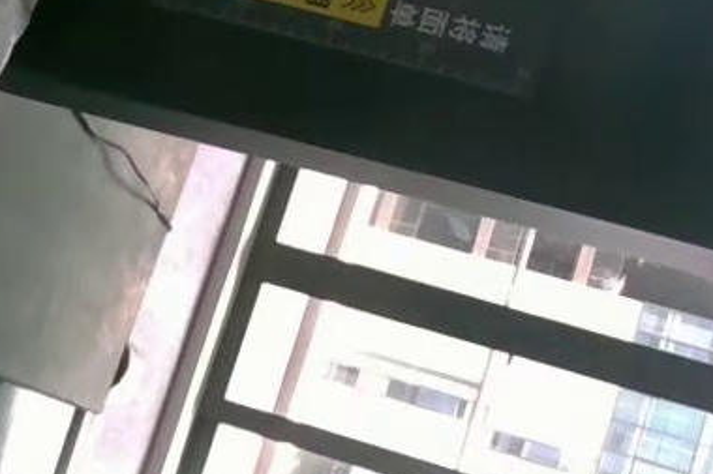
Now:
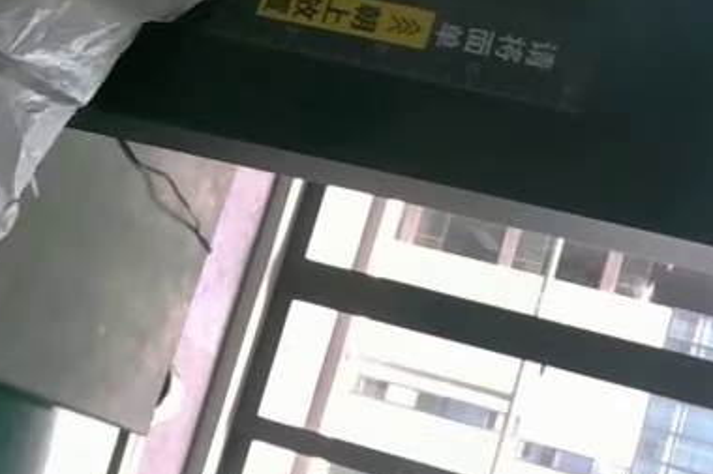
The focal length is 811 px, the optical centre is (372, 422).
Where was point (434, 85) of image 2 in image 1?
[387, 64]
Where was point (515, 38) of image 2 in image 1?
[469, 19]
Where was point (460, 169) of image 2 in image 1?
[411, 151]
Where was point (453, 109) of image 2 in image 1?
[405, 89]
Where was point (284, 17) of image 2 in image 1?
out of view
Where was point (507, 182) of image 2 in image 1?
[457, 165]
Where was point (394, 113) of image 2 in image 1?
[346, 91]
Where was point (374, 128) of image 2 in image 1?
[325, 106]
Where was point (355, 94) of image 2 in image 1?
[307, 71]
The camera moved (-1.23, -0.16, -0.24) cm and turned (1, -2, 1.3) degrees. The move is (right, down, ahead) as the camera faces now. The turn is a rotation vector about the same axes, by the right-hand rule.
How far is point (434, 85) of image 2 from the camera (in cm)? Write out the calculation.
Same point in image 1: (387, 64)
Lens distortion: small
Without the rotation = (387, 64) rotated by (-1, 2, -1.3) degrees = (407, 80)
Parallax in x = 407 - 434 = -27 px
Pixels from centre = 407 - 372 = 35 px
Depth = (focal length × move right - pixels from centre × move ahead) / parallax = (811 × (-1.23) - 35 × (-0.24)) / (-27) = (-997.53 - (-8.4)) / (-27) = -989.13 / (-27) = 36.6 cm
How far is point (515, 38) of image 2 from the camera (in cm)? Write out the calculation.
Same point in image 1: (469, 19)
Lens distortion: small
Without the rotation = (469, 19) rotated by (-1, 2, -1.3) degrees = (488, 32)
Parallax in x = 488 - 515 = -27 px
Pixels from centre = 488 - 372 = 116 px
Depth = (focal length × move right - pixels from centre × move ahead) / parallax = (811 × (-1.23) - 116 × (-0.24)) / (-27) = (-997.53 - (-27.84)) / (-27) = -969.69 / (-27) = 35.9 cm
